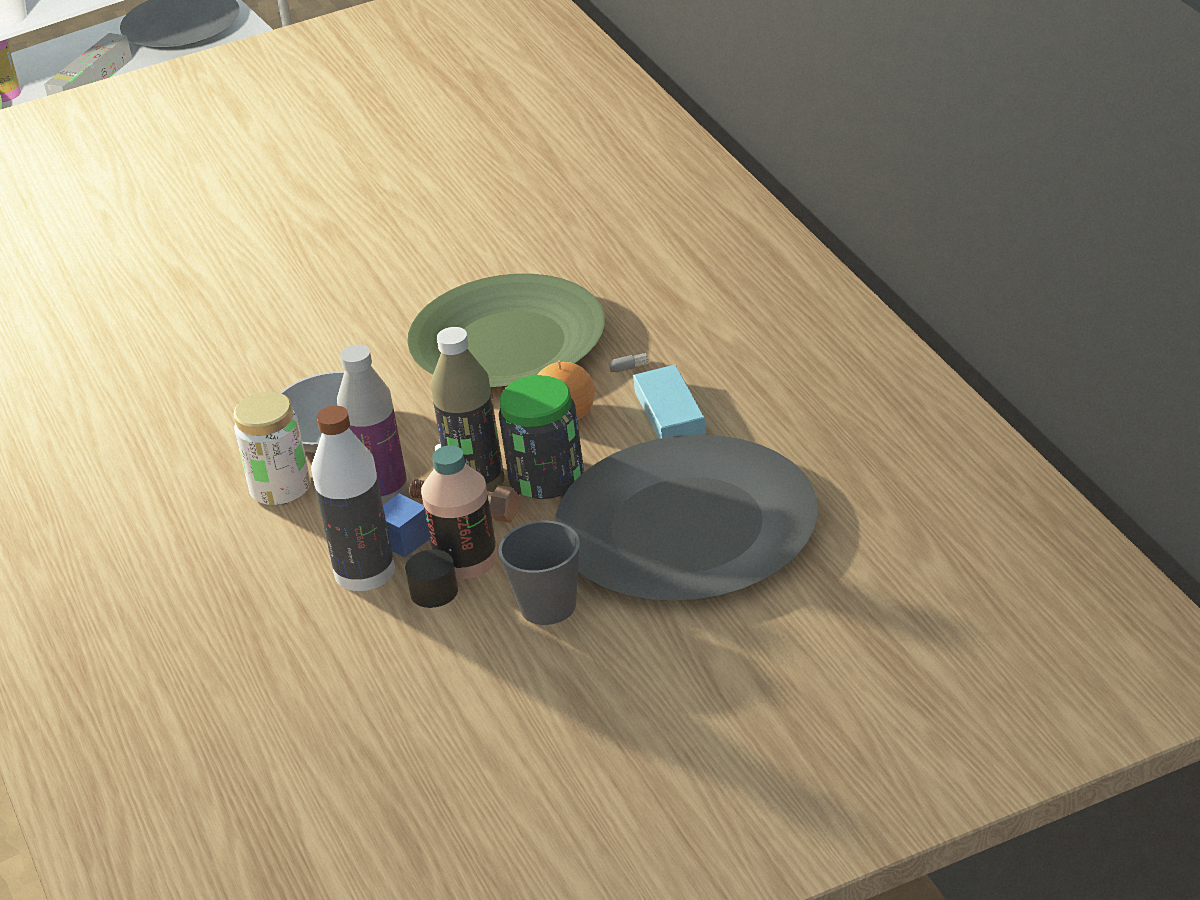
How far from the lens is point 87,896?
87.29 inches

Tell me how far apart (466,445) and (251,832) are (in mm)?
496

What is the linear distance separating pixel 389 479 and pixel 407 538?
8.6 centimetres

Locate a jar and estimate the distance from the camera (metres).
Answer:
[271, 448], 2.586 metres

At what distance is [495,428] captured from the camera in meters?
2.59

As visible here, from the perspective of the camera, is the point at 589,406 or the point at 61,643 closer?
the point at 61,643

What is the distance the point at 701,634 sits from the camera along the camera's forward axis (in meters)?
2.41

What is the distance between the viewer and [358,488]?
2.44 metres

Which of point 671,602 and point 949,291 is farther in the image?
point 949,291

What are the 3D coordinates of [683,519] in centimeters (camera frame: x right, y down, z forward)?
(8.3, 6.9, 254.2)

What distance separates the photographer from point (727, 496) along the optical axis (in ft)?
8.41

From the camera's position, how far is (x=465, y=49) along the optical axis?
3.40 metres

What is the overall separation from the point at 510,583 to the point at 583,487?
7.56 inches

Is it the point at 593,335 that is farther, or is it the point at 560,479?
the point at 593,335

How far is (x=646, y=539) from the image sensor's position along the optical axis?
2.52 meters

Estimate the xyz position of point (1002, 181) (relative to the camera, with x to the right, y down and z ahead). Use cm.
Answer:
(39.9, -26.6, 252.3)

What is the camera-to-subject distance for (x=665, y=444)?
2626 mm

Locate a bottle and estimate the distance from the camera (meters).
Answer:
(351, 505), 2.447 meters

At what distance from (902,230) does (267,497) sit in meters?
0.75
